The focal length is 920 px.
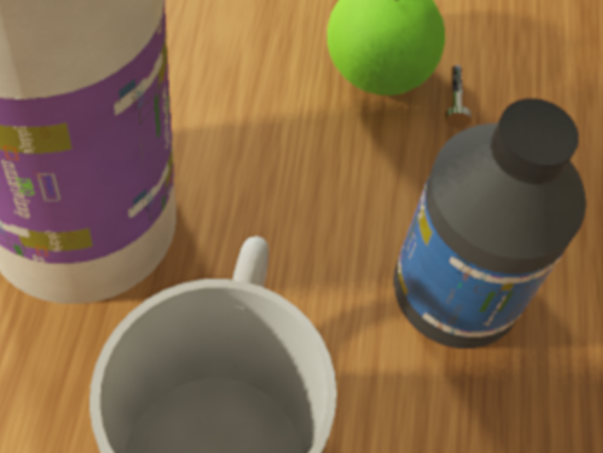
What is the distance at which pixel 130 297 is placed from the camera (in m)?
0.432

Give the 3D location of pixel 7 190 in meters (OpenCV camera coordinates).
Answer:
(-0.107, -0.014, 0.344)

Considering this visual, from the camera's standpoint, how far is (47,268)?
39.8 centimetres

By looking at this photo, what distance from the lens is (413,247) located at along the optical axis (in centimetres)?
40.2

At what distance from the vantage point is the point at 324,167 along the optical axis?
1.560ft

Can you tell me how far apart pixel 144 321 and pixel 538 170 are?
0.492 feet

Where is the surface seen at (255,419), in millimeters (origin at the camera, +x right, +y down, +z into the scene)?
(-19, 82, 406)

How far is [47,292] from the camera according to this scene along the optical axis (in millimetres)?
420

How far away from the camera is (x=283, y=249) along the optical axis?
1.479ft

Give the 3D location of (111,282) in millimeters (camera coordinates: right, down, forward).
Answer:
(-84, 24, 419)

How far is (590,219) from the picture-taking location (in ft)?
1.555

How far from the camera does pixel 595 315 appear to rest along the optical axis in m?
0.448

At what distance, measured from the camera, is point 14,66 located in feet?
0.918
